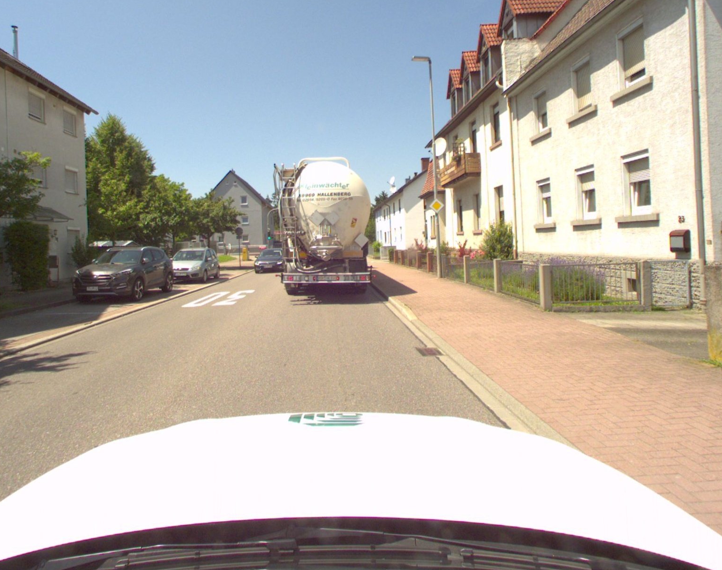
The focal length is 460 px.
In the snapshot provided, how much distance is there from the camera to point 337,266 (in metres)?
11.8

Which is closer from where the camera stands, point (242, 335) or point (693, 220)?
point (242, 335)

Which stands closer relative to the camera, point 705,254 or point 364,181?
point 705,254

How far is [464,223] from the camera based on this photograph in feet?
79.0

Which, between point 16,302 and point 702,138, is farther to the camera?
point 16,302

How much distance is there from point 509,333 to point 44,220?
743 inches

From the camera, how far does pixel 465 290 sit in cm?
1291

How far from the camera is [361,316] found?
9668 mm

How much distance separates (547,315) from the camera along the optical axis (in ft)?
29.4

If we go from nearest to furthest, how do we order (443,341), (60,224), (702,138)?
(443,341) < (702,138) < (60,224)

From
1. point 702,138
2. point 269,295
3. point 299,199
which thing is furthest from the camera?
point 269,295

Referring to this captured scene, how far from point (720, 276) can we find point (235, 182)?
6615 cm

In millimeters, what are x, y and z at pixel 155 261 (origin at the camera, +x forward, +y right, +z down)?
(14948, -7043, -797)

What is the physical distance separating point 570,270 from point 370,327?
206 inches

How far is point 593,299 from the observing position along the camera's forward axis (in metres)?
10.2

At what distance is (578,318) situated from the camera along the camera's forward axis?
871cm

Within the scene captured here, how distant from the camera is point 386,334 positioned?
7.84 metres

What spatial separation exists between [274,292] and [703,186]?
11205mm

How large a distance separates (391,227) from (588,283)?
41.0m

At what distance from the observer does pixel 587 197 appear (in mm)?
13493

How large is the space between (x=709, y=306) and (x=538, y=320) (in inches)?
124

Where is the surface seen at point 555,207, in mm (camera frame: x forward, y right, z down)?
(14732, 5976, -2429)

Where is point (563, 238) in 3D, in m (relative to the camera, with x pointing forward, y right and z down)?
(14.46, 6.08, -1.43)
